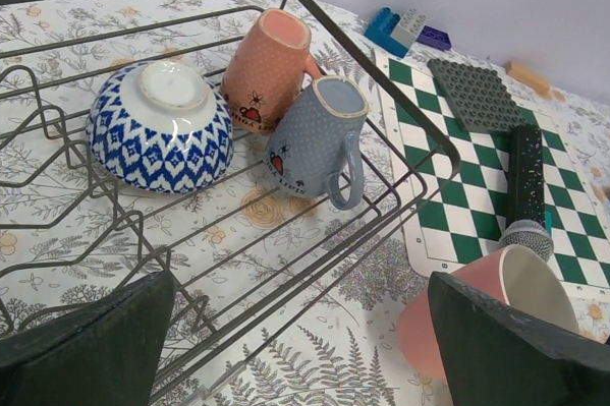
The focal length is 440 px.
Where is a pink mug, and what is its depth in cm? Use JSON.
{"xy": [269, 69], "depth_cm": 34.7}
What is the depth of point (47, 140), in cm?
34.6
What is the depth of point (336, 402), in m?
0.324
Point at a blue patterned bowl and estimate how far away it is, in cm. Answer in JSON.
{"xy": [159, 127], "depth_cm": 30.7}
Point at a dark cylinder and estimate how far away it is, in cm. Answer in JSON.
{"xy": [527, 171], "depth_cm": 51.6}
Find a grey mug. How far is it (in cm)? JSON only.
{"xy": [316, 135], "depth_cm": 32.7}
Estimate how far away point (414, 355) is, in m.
0.310
